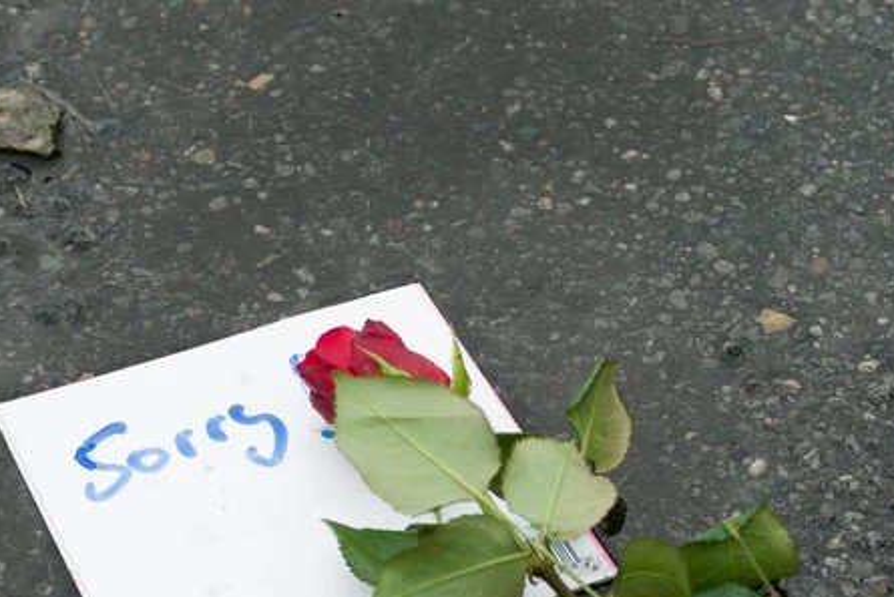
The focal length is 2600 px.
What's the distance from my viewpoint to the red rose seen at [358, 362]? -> 968 mm.
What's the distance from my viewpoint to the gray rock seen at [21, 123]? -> 1140 mm.
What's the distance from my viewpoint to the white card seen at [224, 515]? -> 994 mm.
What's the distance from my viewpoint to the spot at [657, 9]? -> 1213 mm.
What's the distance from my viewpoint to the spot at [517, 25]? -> 1202 mm.
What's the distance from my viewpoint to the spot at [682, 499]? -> 1008 mm.
